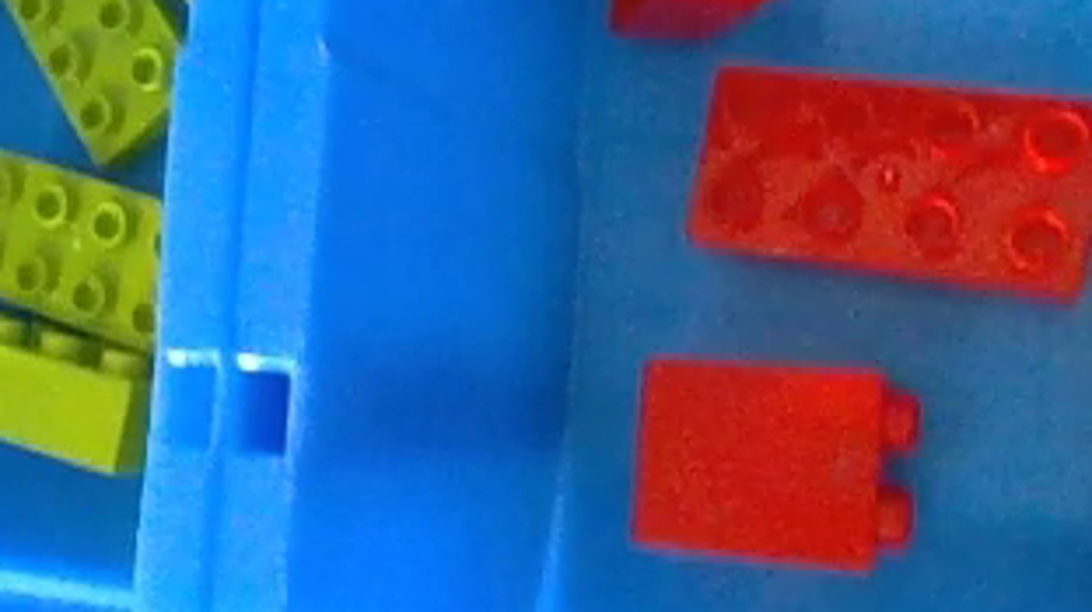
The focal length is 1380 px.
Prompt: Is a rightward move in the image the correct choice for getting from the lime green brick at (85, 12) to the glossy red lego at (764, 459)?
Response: yes

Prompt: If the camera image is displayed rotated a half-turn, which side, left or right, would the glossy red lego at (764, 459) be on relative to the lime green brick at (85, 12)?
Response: left

